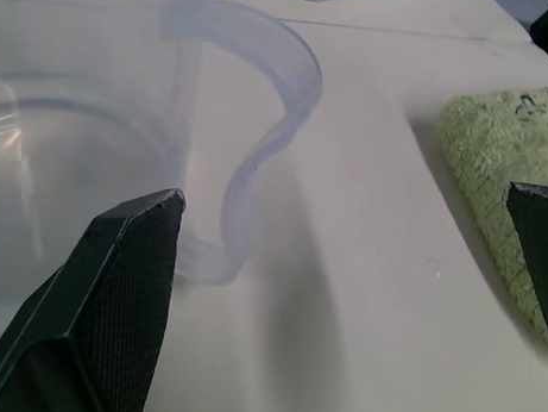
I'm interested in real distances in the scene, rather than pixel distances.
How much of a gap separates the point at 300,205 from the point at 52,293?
5.10 inches

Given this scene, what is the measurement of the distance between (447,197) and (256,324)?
0.111 m

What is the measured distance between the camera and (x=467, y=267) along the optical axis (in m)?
0.187

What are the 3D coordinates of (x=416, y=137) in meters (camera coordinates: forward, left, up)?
(0.234, -0.071, 0.034)

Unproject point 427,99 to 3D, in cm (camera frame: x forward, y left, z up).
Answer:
(26.0, -8.5, 5.9)

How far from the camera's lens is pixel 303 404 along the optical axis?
13.8cm

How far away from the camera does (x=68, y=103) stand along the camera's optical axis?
0.627 ft

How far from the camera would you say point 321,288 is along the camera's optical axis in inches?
6.44

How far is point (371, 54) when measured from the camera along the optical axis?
10.96 inches

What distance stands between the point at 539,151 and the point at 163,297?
0.182 metres

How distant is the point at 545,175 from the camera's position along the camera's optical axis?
0.193 metres

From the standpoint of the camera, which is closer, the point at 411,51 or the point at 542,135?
the point at 542,135

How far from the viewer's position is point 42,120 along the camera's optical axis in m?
0.182

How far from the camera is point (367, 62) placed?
0.887 feet

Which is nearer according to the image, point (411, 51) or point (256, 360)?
point (256, 360)

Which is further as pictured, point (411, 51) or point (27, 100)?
point (411, 51)

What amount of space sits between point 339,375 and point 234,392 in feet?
0.107
